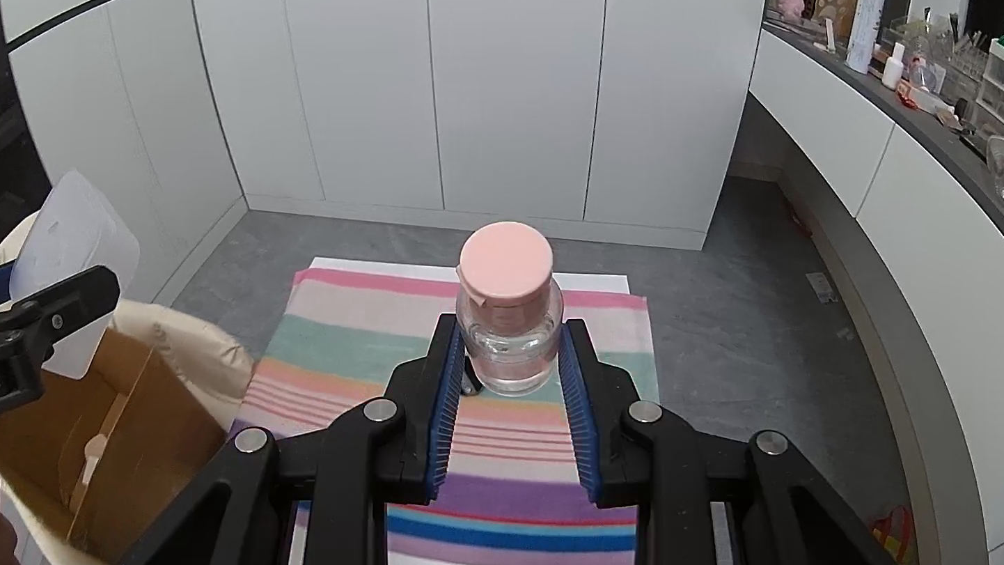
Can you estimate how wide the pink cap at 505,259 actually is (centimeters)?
Close to 2.0 cm.

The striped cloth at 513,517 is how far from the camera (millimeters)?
Estimated at 386 mm.

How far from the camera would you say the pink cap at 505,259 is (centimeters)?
Depth: 9.2 cm.

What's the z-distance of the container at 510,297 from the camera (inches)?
Looks like 3.4 in.

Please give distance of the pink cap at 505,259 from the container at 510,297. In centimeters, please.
Straight line: 0.9 cm.

